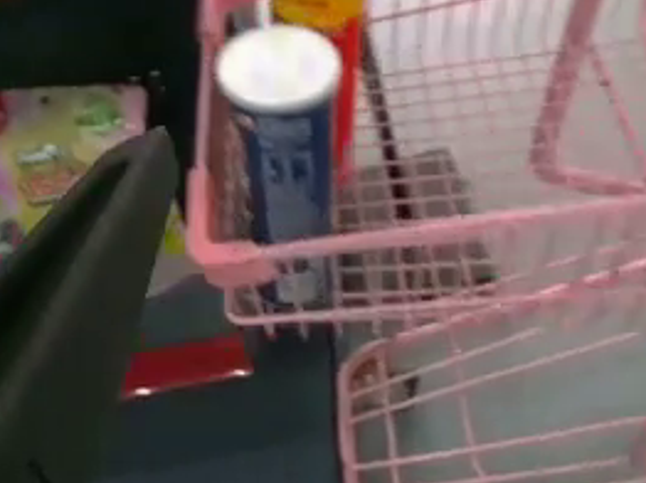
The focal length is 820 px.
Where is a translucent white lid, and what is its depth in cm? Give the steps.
Position in the image: (277, 70)
Edges: (215, 69), (341, 69)
Apparent span = 341 - 215 = 126 px
Physical span: about 6.8 cm
Distance = focal length * physical span / apparent span = 820 * 6.8 / 126 = 44.3 cm
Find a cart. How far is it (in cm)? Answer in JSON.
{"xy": [551, 361], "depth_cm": 114.3}
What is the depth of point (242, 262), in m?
0.47
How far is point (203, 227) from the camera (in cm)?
49.5
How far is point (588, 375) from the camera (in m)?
1.14
